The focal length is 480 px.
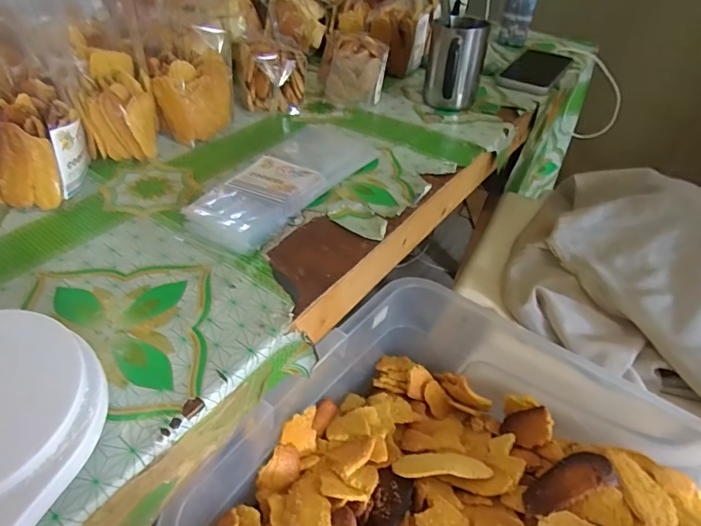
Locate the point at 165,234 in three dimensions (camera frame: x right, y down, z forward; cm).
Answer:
(-18.0, -2.8, 45.1)

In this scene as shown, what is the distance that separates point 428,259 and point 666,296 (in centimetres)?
80.9

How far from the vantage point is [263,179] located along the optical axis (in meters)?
0.50

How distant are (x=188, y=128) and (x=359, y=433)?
0.41m

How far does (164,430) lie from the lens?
0.30 m

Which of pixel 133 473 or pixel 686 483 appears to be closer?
pixel 133 473

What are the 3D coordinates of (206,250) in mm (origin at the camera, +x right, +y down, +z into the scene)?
(-132, -11, 431)

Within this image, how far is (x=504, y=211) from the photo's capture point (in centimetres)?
78.4

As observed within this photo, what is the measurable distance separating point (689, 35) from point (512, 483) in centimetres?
150.8

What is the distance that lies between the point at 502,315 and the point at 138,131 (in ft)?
1.59

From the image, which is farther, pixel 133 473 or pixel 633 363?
pixel 633 363

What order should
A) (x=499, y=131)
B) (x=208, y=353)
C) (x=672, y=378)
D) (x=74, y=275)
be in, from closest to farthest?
(x=208, y=353), (x=74, y=275), (x=672, y=378), (x=499, y=131)

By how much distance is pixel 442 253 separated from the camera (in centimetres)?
142.0

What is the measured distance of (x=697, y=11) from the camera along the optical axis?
1.42m

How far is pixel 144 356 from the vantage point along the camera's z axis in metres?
0.34

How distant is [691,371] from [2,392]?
2.087 feet

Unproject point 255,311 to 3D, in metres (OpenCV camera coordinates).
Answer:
(-0.077, 0.039, 0.381)

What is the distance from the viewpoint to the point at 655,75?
1554 millimetres

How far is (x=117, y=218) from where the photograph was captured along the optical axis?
1.542 ft

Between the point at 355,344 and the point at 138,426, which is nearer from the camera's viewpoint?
the point at 138,426

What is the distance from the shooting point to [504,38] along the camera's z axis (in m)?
0.94

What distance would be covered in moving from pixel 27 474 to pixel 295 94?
0.56 m

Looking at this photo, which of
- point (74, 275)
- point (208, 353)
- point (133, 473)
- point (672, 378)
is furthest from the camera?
point (672, 378)
